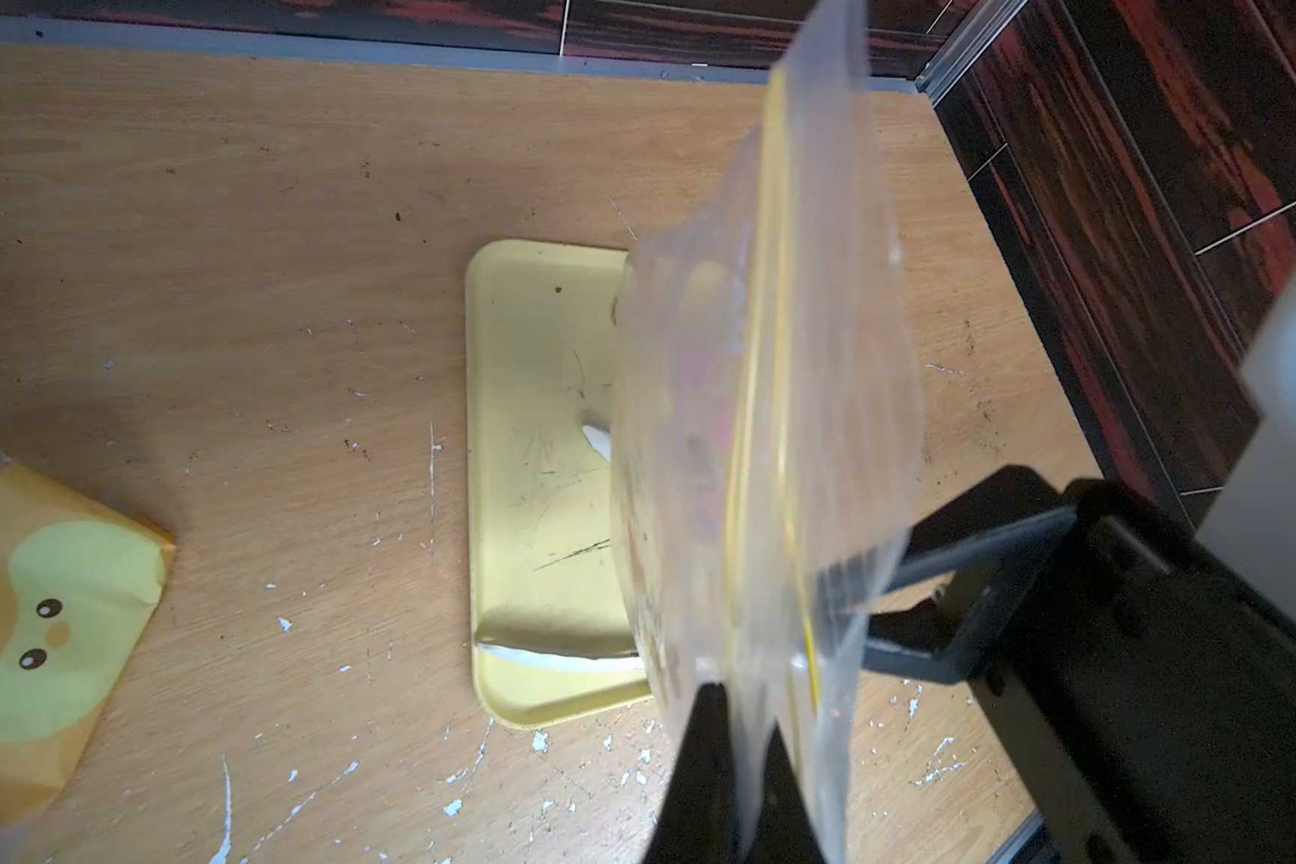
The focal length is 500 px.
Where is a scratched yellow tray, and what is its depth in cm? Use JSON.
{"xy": [549, 606], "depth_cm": 32.1}
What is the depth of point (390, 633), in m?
0.29
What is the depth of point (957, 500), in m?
0.13
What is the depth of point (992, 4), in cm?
59.6
